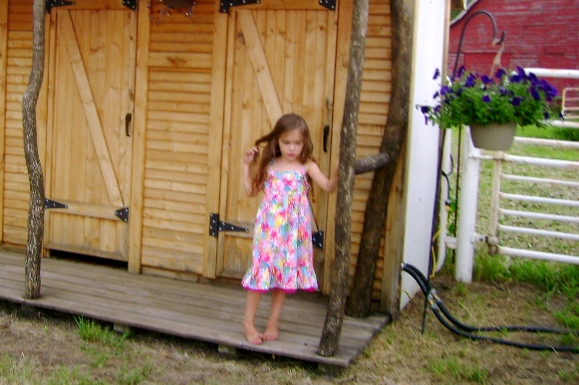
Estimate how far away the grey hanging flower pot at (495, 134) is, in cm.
440.2
